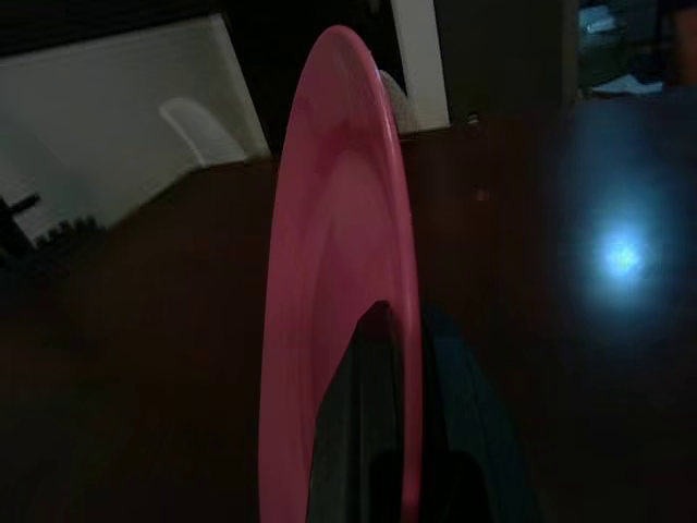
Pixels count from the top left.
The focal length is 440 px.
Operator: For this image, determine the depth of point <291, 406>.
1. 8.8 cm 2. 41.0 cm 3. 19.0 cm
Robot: 3
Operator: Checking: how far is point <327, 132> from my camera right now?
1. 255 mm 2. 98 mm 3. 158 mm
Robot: 3
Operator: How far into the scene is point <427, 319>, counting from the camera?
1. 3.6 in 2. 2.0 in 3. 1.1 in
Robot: 1
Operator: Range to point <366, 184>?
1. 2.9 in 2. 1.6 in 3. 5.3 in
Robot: 3
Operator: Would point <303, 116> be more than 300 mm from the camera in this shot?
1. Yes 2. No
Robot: 2
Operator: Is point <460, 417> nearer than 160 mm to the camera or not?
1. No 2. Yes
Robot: 2
